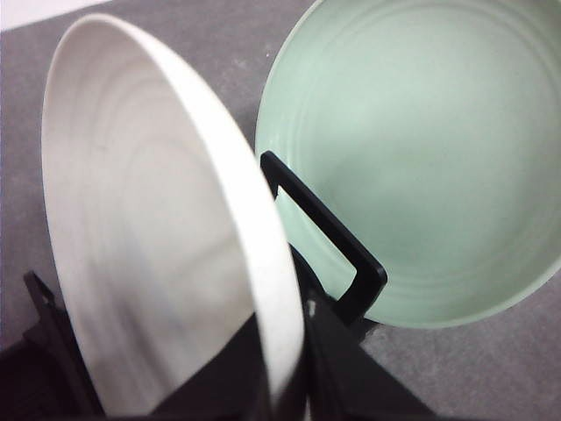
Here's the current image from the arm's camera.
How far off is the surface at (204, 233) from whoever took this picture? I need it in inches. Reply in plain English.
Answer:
The camera is separated from the surface at (204, 233) by 6.5 inches.
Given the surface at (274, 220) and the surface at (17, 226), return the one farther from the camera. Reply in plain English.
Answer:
Ranking the surface at (274, 220) and the surface at (17, 226) by depth, the farther comes out as the surface at (17, 226).
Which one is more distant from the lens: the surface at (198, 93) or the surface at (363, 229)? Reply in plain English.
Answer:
As for the surface at (198, 93) and the surface at (363, 229), the farther away is the surface at (363, 229).
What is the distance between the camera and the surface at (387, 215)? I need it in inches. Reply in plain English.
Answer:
The surface at (387, 215) lies at roughly 10.0 inches from the camera.
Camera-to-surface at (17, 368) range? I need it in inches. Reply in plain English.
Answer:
The estimated depth of the surface at (17, 368) from the camera is 9.2 inches.
